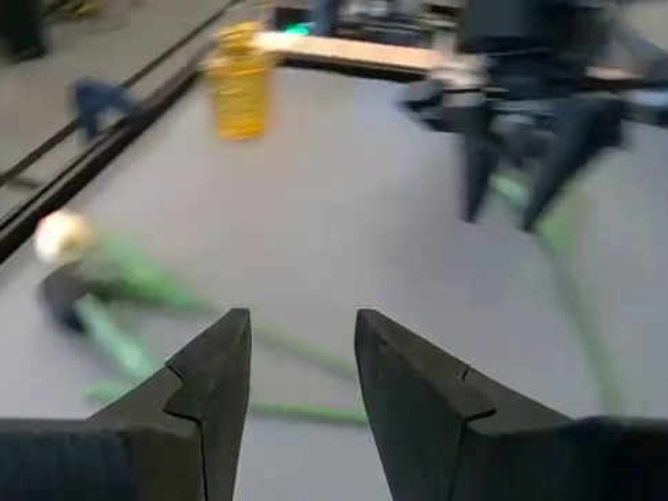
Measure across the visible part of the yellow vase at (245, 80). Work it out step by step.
True span ≈ 6.3 cm
Endpoints: (211, 89), (273, 73)
Span in the image = √((273 − 211)² + (89 − 73)²) = 64 px
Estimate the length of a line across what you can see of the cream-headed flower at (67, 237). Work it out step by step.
True span ≈ 4.1 cm
Endpoints: (34, 237), (91, 237)
Span in the image = 91 − 34 = 57 px
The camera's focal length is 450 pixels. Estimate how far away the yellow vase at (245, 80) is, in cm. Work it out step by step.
Distance = focal length × true span ÷ span in the image = 450 × 6.3 ÷ 64 = 44.3 cm
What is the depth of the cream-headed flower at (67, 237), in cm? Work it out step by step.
Distance = focal length × true span ÷ span in the image = 450 × 4.1 ÷ 57 = 32.4 cm
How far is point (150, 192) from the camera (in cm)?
41.1
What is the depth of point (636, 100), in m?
0.25
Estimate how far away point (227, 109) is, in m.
0.45
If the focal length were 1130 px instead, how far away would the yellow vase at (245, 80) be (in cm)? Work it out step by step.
Distance = focal length × true span ÷ span in the image = 1130 × 6.3 ÷ 64 = 111.2 cm
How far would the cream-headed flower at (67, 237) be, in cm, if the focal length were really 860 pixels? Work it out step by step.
Distance = focal length × true span ÷ span in the image = 860 × 4.1 ÷ 57 = 61.9 cm
